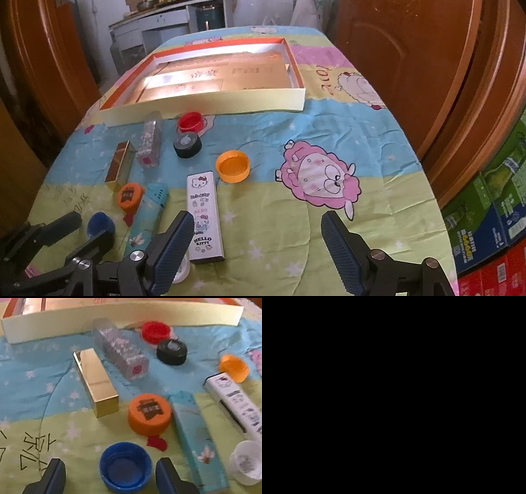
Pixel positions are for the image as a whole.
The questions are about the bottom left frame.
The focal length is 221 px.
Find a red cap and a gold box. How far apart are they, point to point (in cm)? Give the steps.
Red cap: pixel (155, 331), depth ≈ 22.7 cm
Gold box: pixel (97, 387), depth ≈ 15.8 cm
Gap across the image ≈ 8.9 cm
Depth gap = 22.7 − 15.8 = 6.9 cm
Distance = √(gap across the image² + depth gap²) = √(8.9² + 6.9²) = 11.3 cm
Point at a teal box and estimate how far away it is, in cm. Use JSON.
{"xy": [201, 442], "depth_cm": 13.4}
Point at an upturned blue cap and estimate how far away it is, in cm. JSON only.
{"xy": [126, 471], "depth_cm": 13.2}
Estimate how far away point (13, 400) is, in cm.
16.6
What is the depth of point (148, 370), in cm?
19.4
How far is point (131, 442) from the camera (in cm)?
13.3
